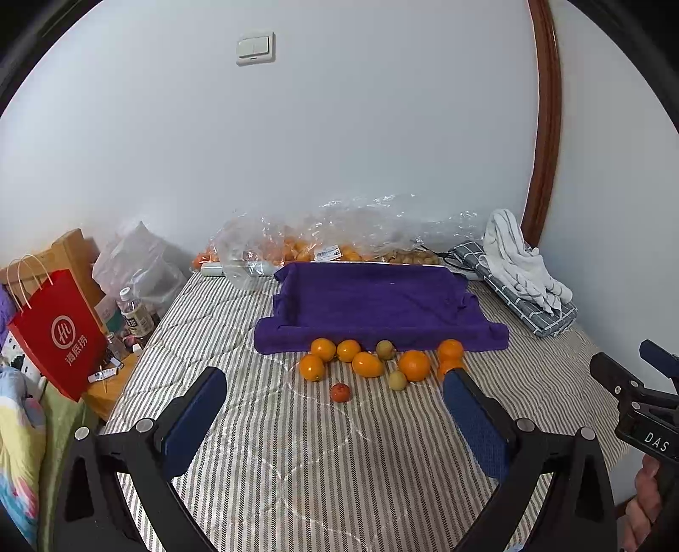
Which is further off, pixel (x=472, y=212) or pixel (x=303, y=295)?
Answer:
Pixel (x=472, y=212).
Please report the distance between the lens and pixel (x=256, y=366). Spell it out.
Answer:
Three hundred thirty-nine millimetres.
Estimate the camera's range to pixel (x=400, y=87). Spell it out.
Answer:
Four hundred fifty-one millimetres.
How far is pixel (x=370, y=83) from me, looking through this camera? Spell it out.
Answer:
Four hundred forty-five millimetres.
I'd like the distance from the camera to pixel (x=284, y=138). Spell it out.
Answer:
Five hundred twelve millimetres.
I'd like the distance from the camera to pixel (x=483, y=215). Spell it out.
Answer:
Five hundred seventy-two millimetres.
